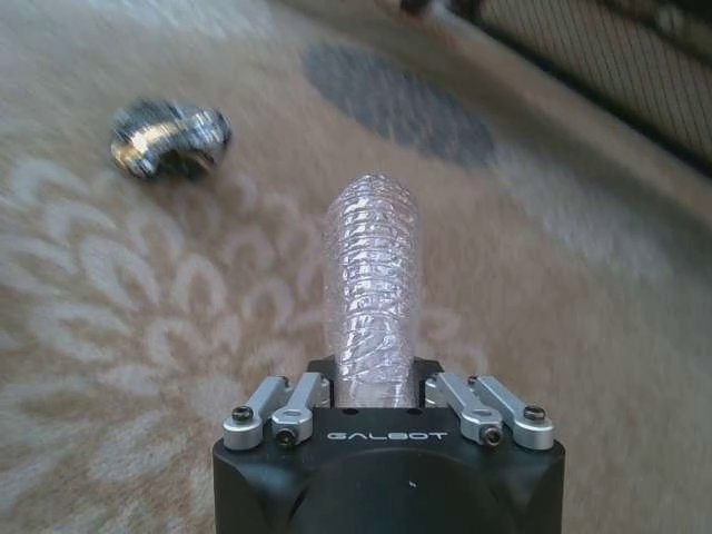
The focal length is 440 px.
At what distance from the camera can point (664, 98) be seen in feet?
4.47

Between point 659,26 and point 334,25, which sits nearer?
point 334,25

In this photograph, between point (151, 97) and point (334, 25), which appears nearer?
point (151, 97)

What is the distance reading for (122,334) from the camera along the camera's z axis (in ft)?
0.83

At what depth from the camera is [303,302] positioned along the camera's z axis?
328 millimetres

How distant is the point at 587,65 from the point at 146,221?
1.64m

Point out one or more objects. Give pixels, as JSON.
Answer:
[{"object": "clear bottle", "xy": [373, 292]}]

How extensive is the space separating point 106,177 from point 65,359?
6.55 inches

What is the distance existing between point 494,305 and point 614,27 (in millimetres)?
1458

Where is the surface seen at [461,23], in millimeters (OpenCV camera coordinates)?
(413, -917, 1600)

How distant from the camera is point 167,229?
1.068 feet

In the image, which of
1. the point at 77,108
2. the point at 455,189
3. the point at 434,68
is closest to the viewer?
the point at 77,108

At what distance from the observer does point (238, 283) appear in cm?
31.7

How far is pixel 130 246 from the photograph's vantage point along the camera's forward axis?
0.30 meters

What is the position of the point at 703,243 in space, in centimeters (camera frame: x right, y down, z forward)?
(69.7, -5.4, 84.6)

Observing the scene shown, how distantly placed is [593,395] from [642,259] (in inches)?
15.01

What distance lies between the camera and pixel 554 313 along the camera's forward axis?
17.82 inches

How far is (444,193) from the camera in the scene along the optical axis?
1.808 ft
